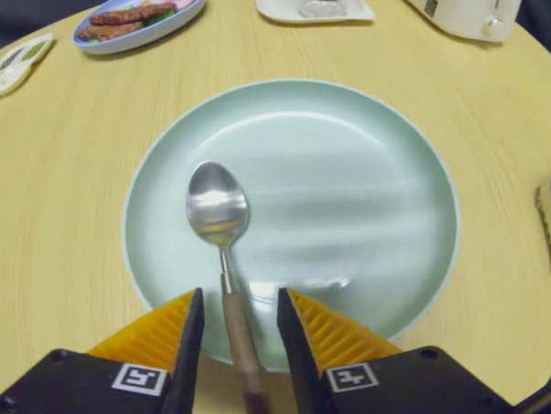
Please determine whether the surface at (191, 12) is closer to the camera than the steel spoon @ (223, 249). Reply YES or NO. NO
